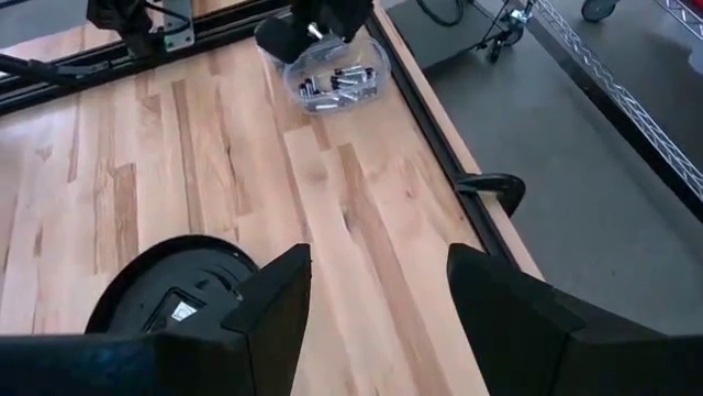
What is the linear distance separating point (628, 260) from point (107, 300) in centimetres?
130.1

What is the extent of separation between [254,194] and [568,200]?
3.613 ft

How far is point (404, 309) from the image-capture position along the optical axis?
14.91 inches

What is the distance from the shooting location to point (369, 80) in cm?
52.8

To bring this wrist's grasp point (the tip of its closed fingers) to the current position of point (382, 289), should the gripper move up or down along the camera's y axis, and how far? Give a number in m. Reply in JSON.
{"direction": "down", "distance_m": 0.083}

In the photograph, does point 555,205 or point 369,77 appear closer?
point 369,77

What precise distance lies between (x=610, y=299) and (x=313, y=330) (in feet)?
3.370

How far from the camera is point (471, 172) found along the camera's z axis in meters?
0.446

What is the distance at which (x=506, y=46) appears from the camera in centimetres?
152.3

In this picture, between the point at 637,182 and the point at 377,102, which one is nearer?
the point at 377,102

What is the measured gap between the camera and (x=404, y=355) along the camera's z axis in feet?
1.173

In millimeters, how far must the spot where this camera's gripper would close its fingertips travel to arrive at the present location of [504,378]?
45

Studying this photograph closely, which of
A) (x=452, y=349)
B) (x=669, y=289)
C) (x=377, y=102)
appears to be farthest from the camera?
(x=669, y=289)

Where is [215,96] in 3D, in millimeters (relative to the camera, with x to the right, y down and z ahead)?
(-210, -160, 563)

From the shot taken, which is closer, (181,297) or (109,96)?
(181,297)

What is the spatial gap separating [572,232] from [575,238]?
19mm

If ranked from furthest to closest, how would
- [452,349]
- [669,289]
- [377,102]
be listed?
[669,289]
[377,102]
[452,349]

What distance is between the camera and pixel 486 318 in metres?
0.083

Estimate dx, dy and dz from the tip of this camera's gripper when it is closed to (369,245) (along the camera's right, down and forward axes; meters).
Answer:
(0.014, 0.038, 0.308)

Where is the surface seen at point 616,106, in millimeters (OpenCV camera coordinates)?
(912, -310, 1195)

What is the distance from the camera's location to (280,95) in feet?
1.796

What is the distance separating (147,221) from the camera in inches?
18.47

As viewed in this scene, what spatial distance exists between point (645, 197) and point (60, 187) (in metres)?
1.519

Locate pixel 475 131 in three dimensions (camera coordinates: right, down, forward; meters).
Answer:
(0.481, -0.251, 1.348)

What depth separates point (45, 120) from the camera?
0.581 m

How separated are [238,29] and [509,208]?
0.521 metres

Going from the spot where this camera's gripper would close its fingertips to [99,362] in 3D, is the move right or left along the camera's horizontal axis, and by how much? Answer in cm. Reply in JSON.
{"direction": "left", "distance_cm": 3.5}
